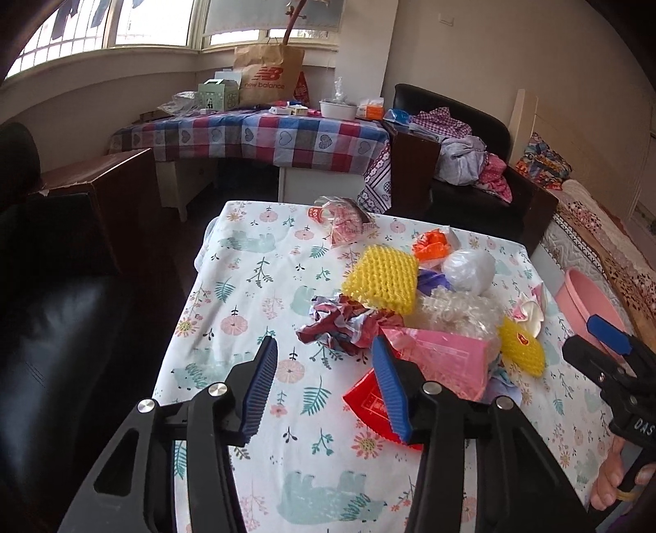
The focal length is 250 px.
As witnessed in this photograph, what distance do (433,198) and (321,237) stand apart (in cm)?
77.6

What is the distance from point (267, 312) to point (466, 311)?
0.165 meters

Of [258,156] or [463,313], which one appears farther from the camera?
[258,156]

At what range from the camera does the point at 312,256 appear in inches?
11.22

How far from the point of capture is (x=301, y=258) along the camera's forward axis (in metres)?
0.278

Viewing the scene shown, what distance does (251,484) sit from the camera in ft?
0.370

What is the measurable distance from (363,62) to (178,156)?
1.103 meters

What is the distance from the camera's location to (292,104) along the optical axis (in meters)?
0.962

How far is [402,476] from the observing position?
0.126 meters

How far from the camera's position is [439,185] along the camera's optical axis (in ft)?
3.027

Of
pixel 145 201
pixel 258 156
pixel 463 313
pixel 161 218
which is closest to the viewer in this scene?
pixel 463 313

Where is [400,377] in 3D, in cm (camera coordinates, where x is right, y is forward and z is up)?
(2.7, 8.4, -3.6)

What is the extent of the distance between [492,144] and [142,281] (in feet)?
5.817

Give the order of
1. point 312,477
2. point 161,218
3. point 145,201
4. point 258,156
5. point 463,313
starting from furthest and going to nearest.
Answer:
point 258,156
point 161,218
point 145,201
point 463,313
point 312,477

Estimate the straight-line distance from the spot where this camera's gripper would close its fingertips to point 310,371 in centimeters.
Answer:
6.5

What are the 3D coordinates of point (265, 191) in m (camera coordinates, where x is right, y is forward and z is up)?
(-0.372, 1.442, 0.531)

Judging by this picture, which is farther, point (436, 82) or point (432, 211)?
point (436, 82)

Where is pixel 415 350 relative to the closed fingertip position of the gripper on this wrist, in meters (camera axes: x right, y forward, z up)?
(0.059, 0.024, -0.012)

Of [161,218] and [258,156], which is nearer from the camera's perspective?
[161,218]

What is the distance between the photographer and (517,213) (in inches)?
38.23

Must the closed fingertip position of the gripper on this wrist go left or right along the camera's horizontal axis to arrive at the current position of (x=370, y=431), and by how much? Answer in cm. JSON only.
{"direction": "right", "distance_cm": 3.1}

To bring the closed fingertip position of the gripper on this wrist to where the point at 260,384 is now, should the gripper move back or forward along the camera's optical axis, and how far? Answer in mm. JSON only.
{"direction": "back", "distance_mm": 43}

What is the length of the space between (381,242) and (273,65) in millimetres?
1180

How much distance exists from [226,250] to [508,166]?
1.450m

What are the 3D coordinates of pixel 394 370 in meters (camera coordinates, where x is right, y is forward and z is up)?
(0.026, 0.089, -0.035)

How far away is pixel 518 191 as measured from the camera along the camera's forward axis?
3.125ft

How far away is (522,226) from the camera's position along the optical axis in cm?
93.4
